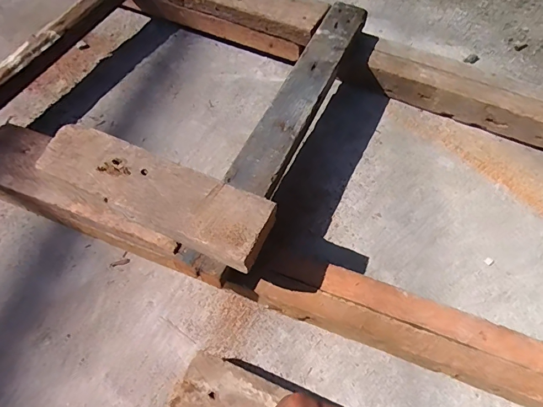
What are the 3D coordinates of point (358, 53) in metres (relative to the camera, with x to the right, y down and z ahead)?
(0.159, -0.275, 0.707)

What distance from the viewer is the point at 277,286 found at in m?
0.48

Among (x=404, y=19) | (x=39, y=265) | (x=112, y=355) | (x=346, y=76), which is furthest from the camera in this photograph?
(x=404, y=19)

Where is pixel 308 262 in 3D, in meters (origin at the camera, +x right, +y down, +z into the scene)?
(0.049, 0.078, 0.512)

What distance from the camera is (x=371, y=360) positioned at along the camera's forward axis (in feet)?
1.59

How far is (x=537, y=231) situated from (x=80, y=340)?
2.205ft

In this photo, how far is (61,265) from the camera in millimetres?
526

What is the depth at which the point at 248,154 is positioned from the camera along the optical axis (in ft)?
1.75

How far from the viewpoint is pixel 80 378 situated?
0.45 m

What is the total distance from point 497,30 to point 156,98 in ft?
2.59

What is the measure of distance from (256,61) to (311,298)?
1.721 feet

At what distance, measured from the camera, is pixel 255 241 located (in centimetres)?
41.7

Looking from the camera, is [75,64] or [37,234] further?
[75,64]

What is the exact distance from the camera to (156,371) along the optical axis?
1.521 ft

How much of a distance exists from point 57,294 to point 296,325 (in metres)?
0.32

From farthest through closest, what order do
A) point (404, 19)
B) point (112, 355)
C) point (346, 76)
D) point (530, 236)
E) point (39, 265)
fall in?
point (404, 19) > point (346, 76) > point (530, 236) > point (39, 265) > point (112, 355)

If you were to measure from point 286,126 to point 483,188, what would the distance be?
0.35 metres

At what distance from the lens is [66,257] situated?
0.53 meters

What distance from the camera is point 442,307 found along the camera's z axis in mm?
470

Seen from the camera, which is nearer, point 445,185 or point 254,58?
point 445,185

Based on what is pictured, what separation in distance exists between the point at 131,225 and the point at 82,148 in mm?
110

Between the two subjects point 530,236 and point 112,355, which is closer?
point 112,355

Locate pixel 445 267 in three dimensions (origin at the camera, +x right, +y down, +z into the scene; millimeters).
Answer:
(251, 93, 557)
